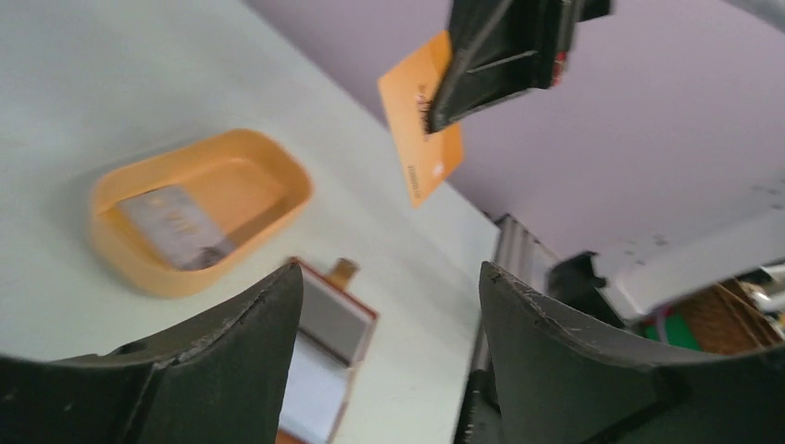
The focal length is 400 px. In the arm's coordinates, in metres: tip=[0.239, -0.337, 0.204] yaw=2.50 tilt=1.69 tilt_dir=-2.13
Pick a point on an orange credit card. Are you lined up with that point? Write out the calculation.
Orange credit card: at (420, 121)
Where the gripper would land if lowered straight down: (220, 435)
Offset right in the picture: about 0.007 m
Offset up in the picture: about 0.095 m
Picture right, in the arm's axes = (cos(yaw), sin(yaw)) = (cos(2.50), sin(2.50)) = (-0.801, 0.598)
Picture up, in the arm's axes = (-sin(yaw), cos(yaw)) = (-0.598, -0.801)
Move = offset right * picture right + offset up * picture up = 0.007 * (-0.801, 0.598) + 0.095 * (-0.598, -0.801) = (-0.062, -0.072) m
Goal = tip + move = (0.239, -0.337) + (-0.062, -0.072) = (0.177, -0.409) m
Length of the move = sqrt((-0.062)^2 + (-0.072)^2) = 0.095 m
Lined up (within 0.02 m)? 0.095 >= 0.02, so no
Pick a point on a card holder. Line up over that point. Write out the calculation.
Card holder: at (325, 324)
Where the gripper would land if lowered straight down: (220, 435)
Offset right in the picture: about 0.057 m
Offset up in the picture: about 0.100 m
Picture right, in the arm's axes = (cos(yaw), sin(yaw)) = (cos(2.50), sin(2.50)) = (-0.801, 0.598)
Picture up, in the arm's axes = (-sin(yaw), cos(yaw)) = (-0.598, -0.801)
Move = offset right * picture right + offset up * picture up = 0.057 * (-0.801, 0.598) + 0.100 * (-0.598, -0.801) = (-0.105, -0.046) m
Goal = tip + move = (0.239, -0.337) + (-0.105, -0.046) = (0.134, -0.383) m
Length of the move = sqrt((-0.105)^2 + (-0.046)^2) = 0.115 m
Lined up already (within 0.02 m)? 0.115 >= 0.02, so no
